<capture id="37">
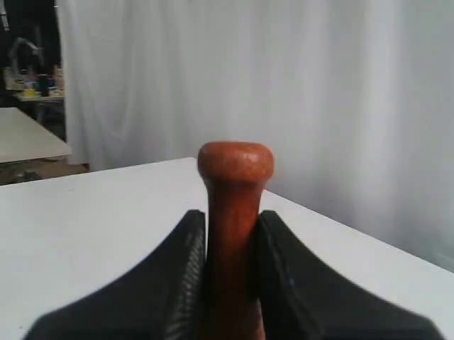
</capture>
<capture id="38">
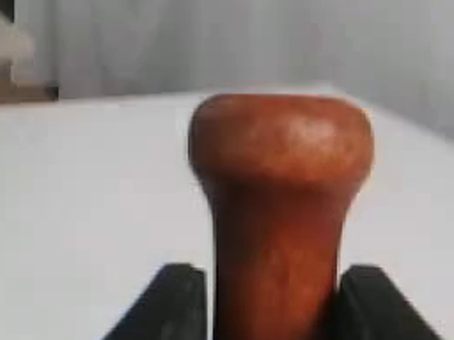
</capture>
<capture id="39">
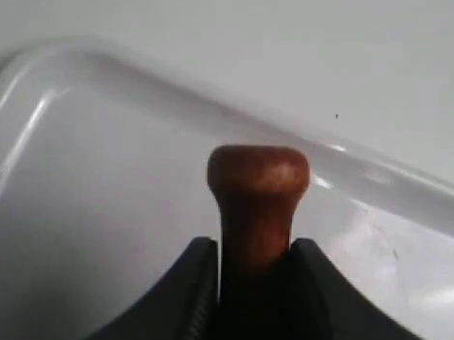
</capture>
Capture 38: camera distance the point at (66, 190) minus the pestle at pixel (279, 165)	24.9 in
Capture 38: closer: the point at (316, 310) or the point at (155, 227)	the point at (316, 310)
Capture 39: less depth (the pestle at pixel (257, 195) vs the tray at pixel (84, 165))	the pestle
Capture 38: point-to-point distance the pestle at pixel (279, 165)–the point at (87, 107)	34.5 in
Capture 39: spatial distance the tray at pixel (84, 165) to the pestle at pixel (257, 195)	3.9 in
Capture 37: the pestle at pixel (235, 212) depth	4.2 in
